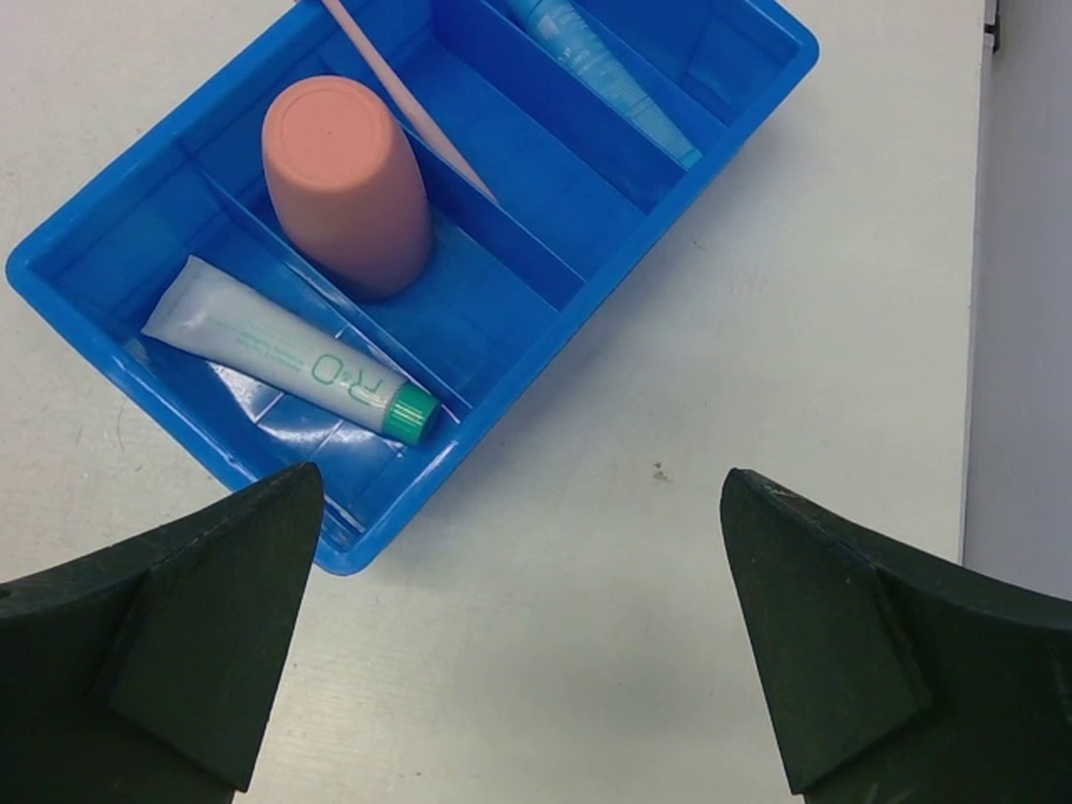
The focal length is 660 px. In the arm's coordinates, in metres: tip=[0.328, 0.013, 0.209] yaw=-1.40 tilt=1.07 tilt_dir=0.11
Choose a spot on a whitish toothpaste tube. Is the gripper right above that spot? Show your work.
Whitish toothpaste tube: pixel (210, 317)
Going straight down, the gripper lands at: (486, 512)
Error right in the image: about -0.144 m
Error up in the image: about 0.097 m
Image right, in the arm's axes = (cos(yaw), sin(yaw)) = (cos(-1.40), sin(-1.40)) = (0.170, -0.985)
Image up, in the arm's axes = (-sin(yaw), cos(yaw)) = (0.985, 0.170)
Move = error right * image right + error up * image up = -0.144 * (0.170, -0.985) + 0.097 * (0.985, 0.170) = (0.071, 0.158) m
Goal = tip + move = (0.328, 0.013) + (0.071, 0.158) = (0.399, 0.171) m
Length of the move = sqrt(0.071^2 + 0.158^2) = 0.173 m
Lined up (within 0.02 m)? 0.173 >= 0.02, so no
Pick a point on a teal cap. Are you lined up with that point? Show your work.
Teal cap: pixel (414, 409)
Going straight down, the gripper lands at: (486, 512)
Error right in the image: about -0.037 m
Error up in the image: about 0.049 m
Image right, in the arm's axes = (cos(yaw), sin(yaw)) = (cos(-1.40), sin(-1.40)) = (0.170, -0.985)
Image up, in the arm's axes = (-sin(yaw), cos(yaw)) = (0.985, 0.170)
Move = error right * image right + error up * image up = -0.037 * (0.170, -0.985) + 0.049 * (0.985, 0.170) = (0.042, 0.045) m
Goal = tip + move = (0.328, 0.013) + (0.042, 0.045) = (0.370, 0.058) m
Length of the move = sqrt(0.042^2 + 0.045^2) = 0.062 m
Lined up (within 0.02 m)? 0.062 >= 0.02, so no
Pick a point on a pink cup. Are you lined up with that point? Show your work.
Pink cup: pixel (340, 163)
Going straight down, the gripper lands at: (486, 512)
Error right in the image: about -0.065 m
Error up in the image: about 0.135 m
Image right, in the arm's axes = (cos(yaw), sin(yaw)) = (cos(-1.40), sin(-1.40)) = (0.170, -0.985)
Image up, in the arm's axes = (-sin(yaw), cos(yaw)) = (0.985, 0.170)
Move = error right * image right + error up * image up = -0.065 * (0.170, -0.985) + 0.135 * (0.985, 0.170) = (0.122, 0.087) m
Goal = tip + move = (0.328, 0.013) + (0.122, 0.087) = (0.450, 0.100) m
Length of the move = sqrt(0.122^2 + 0.087^2) = 0.150 m
Lined up (within 0.02 m)? 0.150 >= 0.02, so no
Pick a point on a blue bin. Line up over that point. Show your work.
Blue bin: pixel (590, 191)
Going straight down, the gripper lands at: (486, 512)
Error right in the image: about 0.058 m
Error up in the image: about 0.186 m
Image right, in the arm's axes = (cos(yaw), sin(yaw)) = (cos(-1.40), sin(-1.40)) = (0.170, -0.985)
Image up, in the arm's axes = (-sin(yaw), cos(yaw)) = (0.985, 0.170)
Move = error right * image right + error up * image up = 0.058 * (0.170, -0.985) + 0.186 * (0.985, 0.170) = (0.193, -0.026) m
Goal = tip + move = (0.328, 0.013) + (0.193, -0.026) = (0.521, -0.013) m
Length of the move = sqrt(0.193^2 + (-0.026)^2) = 0.195 m
Lined up to begin with (within 0.02 m)? 0.195 >= 0.02, so no
